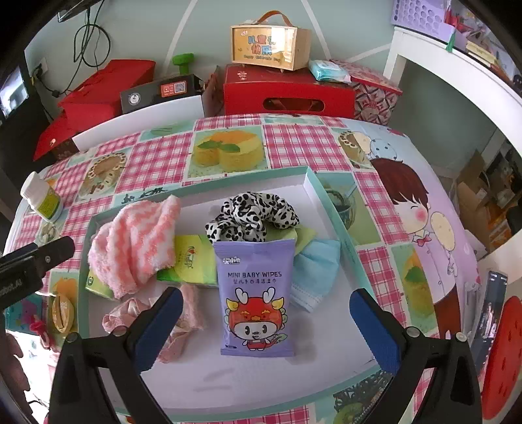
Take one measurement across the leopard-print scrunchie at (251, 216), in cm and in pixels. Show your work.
Real size: about 7.4 cm
Edges: (215, 217), (298, 216)
Size in pixels = sqrt((298 - 215)^2 + (217 - 216)^2) = 83 px
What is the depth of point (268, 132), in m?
0.302
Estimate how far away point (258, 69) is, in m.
0.413
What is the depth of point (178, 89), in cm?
31.9
